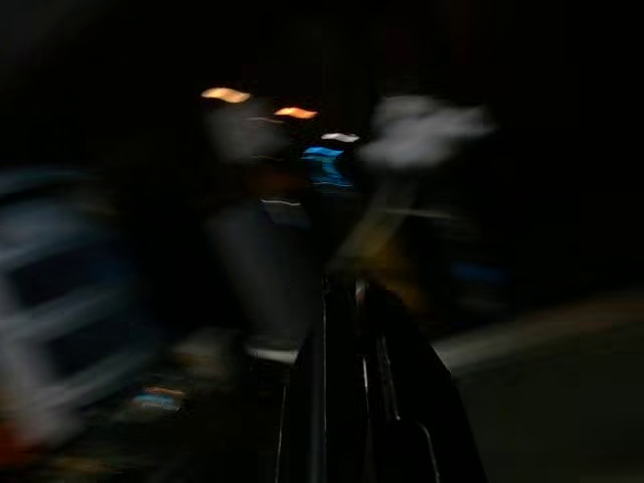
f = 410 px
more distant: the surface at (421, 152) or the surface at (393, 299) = surface at (421, 152)
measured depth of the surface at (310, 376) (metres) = 0.072
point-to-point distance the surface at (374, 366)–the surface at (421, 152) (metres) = 0.292
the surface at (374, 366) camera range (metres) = 0.074
